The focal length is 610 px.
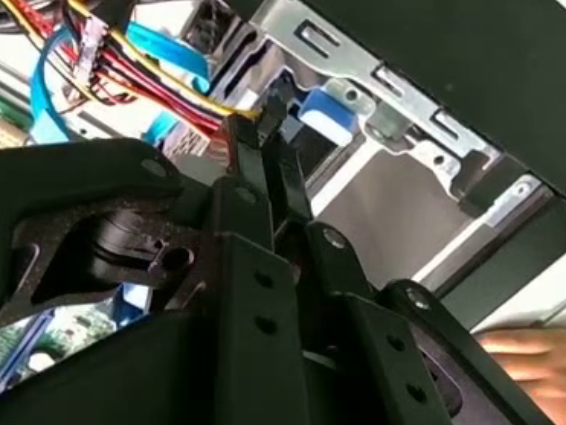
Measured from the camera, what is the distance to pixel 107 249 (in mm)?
106

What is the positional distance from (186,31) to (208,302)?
0.790 ft

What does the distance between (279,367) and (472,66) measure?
0.370 ft

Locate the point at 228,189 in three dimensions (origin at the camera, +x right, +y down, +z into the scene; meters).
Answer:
(-0.011, -0.005, 0.121)

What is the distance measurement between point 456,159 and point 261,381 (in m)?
0.14

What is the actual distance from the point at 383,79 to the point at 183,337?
0.345ft

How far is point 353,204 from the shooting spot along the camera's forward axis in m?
0.32

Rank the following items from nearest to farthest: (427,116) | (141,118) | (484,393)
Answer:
(484,393)
(427,116)
(141,118)

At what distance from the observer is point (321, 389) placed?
91 millimetres

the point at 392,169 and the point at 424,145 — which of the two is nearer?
the point at 424,145

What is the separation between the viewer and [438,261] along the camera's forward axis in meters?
0.20

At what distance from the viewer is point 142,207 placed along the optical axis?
106 millimetres

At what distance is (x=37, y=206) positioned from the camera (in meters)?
0.09

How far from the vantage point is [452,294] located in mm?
202

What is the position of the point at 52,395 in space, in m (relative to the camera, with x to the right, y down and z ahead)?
(-0.026, 0.021, 0.065)

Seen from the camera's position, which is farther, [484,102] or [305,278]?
[484,102]

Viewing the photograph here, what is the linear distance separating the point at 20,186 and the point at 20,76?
0.862ft

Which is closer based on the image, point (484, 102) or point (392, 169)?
point (484, 102)

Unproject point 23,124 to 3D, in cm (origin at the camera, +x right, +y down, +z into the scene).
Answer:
(-14.3, -4.9, 31.9)

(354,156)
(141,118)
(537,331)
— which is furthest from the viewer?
(537,331)

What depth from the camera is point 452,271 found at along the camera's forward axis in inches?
7.99

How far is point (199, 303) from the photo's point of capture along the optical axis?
0.10m

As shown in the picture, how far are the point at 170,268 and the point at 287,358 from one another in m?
0.04
